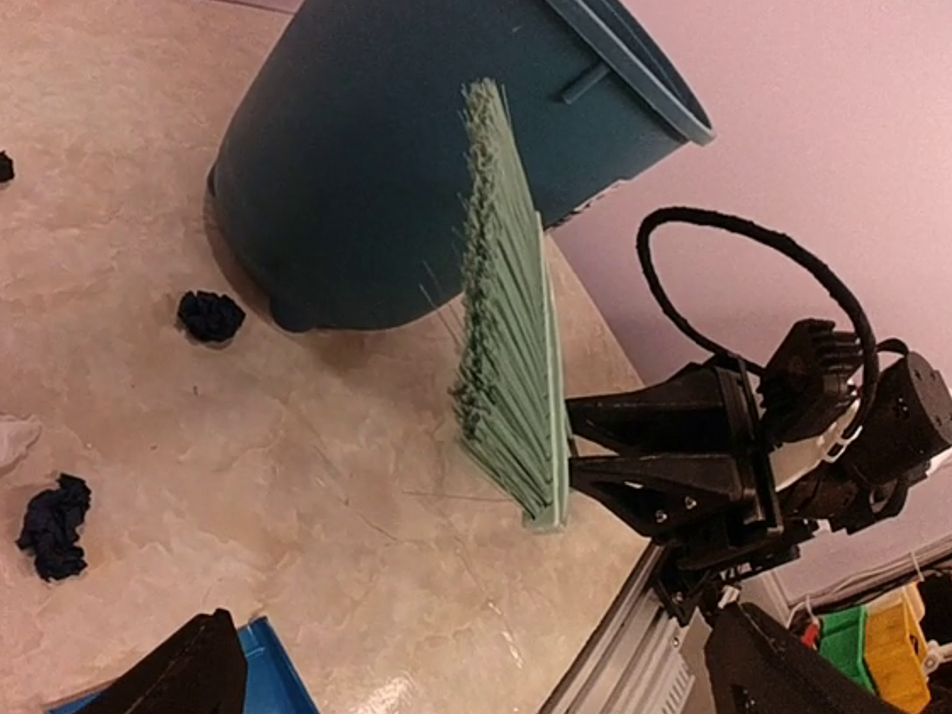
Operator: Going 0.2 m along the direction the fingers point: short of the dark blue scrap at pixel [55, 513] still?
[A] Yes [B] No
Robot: B
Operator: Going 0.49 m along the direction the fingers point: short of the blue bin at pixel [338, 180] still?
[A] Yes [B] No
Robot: B
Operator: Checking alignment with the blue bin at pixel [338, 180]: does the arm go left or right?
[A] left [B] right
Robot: A
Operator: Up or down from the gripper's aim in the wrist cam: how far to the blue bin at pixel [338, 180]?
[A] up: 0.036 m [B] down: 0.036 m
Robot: A
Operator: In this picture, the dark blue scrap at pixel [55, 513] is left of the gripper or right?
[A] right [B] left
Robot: B
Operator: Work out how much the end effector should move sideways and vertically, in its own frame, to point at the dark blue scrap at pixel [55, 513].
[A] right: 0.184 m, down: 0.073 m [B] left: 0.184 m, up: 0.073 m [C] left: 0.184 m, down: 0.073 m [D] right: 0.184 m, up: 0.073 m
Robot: C
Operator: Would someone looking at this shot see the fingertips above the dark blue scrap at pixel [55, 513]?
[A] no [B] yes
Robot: A
